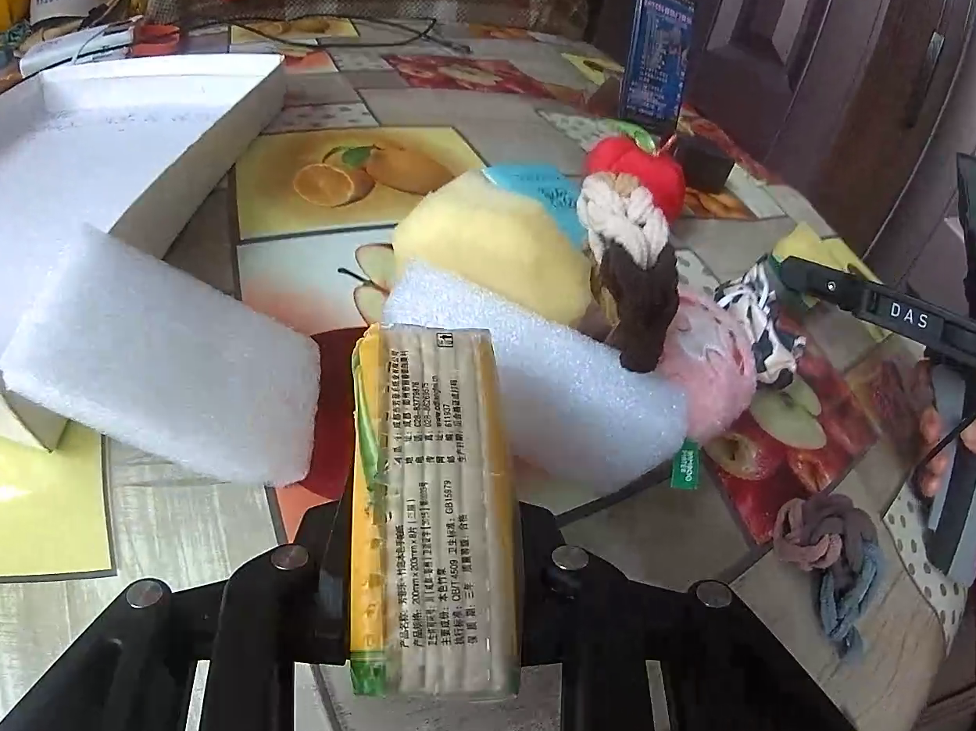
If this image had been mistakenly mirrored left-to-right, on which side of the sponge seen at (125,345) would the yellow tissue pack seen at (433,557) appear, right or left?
Left.
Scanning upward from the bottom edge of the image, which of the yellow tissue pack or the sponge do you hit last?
The sponge.
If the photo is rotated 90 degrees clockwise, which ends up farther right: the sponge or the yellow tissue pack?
The sponge.
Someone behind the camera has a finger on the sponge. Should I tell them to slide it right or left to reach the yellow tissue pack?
Right.
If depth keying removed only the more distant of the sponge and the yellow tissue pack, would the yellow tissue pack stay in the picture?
Yes.
